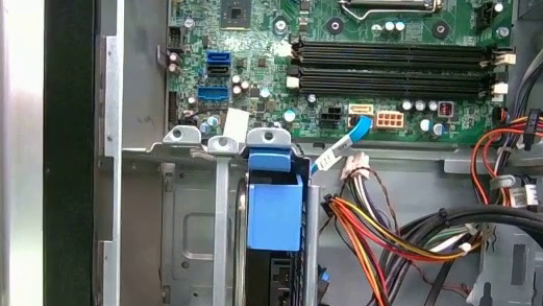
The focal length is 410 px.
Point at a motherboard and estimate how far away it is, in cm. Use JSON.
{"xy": [312, 40], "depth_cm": 29.8}
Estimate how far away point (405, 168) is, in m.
0.313
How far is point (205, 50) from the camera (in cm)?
30.1
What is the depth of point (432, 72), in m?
0.293
